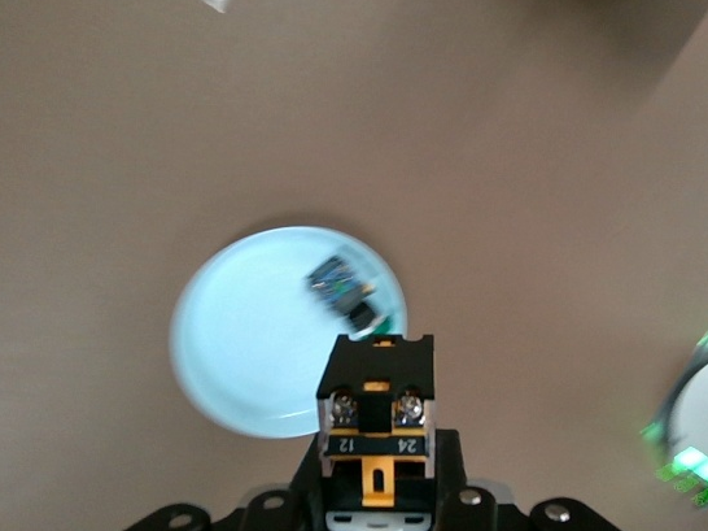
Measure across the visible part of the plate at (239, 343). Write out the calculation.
Physical span: about 19.0 cm
Edges: (201, 412), (360, 241)
Span in pixels = sqrt((360 - 201)^2 + (412 - 241)^2) = 233 px
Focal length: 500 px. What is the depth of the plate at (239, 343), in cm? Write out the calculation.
Distance from the camera = focal length * physical span / span in pixels = 500 * 19.0 / 233 = 40.8 cm
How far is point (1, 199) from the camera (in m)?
0.34
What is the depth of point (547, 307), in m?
0.53
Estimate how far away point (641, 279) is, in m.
0.56
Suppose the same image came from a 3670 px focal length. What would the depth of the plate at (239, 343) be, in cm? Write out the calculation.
Distance from the camera = focal length * physical span / span in pixels = 3670 * 19.0 / 233 = 299.3 cm
